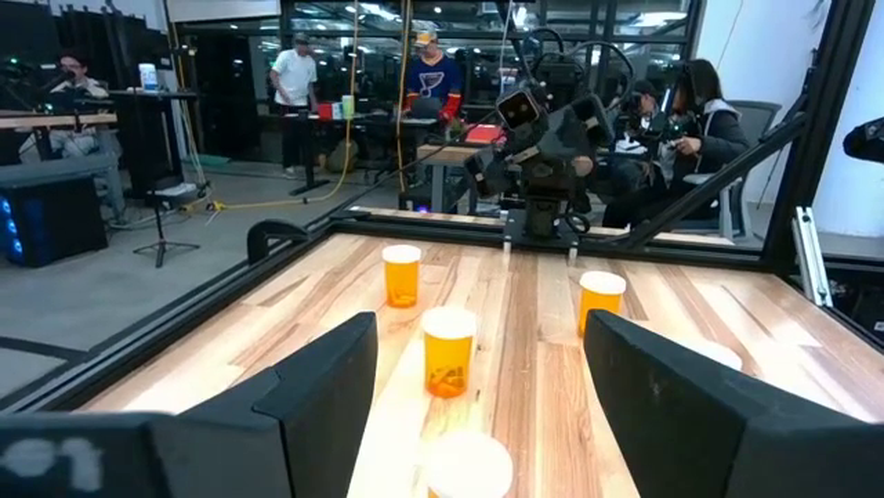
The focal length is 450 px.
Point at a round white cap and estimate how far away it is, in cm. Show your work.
Position in the image: (446, 323)
Edges: (421, 323), (477, 323)
Size in the image = 477 - 421 = 56 px
Actual size ≈ 4.6 cm
Distance from the camera = focal length × actual size / size in the image = 450 × 4.6 / 56 = 37.0 cm
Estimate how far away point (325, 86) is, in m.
4.163
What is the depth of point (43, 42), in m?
2.913
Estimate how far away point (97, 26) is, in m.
3.099
